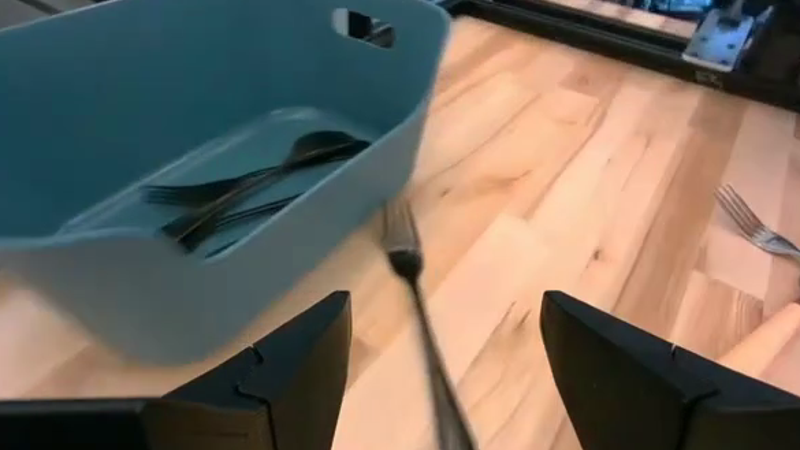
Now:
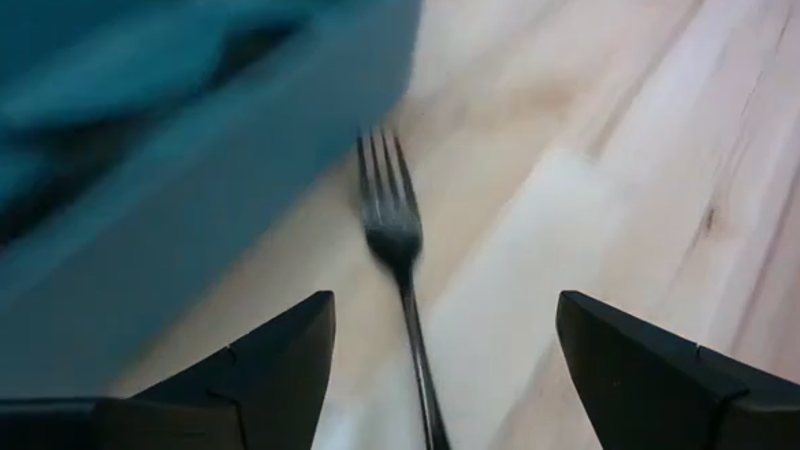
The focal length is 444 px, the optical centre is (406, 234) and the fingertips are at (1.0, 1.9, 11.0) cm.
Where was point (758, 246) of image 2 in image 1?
[624, 269]
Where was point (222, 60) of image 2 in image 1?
[293, 156]
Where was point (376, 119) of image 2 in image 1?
[395, 191]
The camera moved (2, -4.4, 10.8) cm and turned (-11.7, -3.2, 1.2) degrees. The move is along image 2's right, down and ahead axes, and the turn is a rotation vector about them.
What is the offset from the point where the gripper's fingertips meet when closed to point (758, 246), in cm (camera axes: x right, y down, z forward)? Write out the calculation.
Same point in image 1: (624, 269)
Lens distortion: small
Without the rotation = (624, 269) rotated by (11.7, 3.2, -1.2) degrees = (657, 173)
Disparity in x = 657 − 758 = -101 px
Pixels from centre = 657 − 406 = 251 px
Depth = (focal length × move right − pixels from centre × move ahead) / disparity = (444 × 2 − 251 × 10.8) / (-101) = (888 − 2710.8) / (-101) = -1822.8 / (-101) = 18.0 cm
Right of the camera ≈ 14.5 cm
Down from the camera ≈ 0.5 cm
From the fingertips = (right, down, depth) − fingertips = (14.5, 0.5, 18.0) − (1.0, 1.9, 11.0) = (13.5, -1.4, 7.0) cm
Would the fingertips close on that exact spot? no
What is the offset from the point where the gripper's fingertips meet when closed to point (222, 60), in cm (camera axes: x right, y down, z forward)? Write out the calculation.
Same point in image 1: (293, 156)
Lens distortion: small
Without the rotation = (293, 156) rotated by (11.7, 3.2, -1.2) degrees = (311, 62)
Disparity in x = 311 − 222 = 89 px
Pixels from centre = 311 − 406 = -95 px
Depth = (focal length × move right − pixels from centre × move ahead) / disparity = (444 × 2 − (-95) × 10.8) / 89 = (888 − (-1026)) / 89 = 1914 / 89 = 21.5 cm
Right of the camera ≈ -9.1 cm
Down from the camera ≈ -8.5 cm
From the fingertips = (right, down, depth) − fingertips = (-9.1, -8.5, 21.5) − (1.0, 1.9, 11.0) = (-10.1, -10.4, 10.5) cm
Would the fingertips close on that exact spot? no
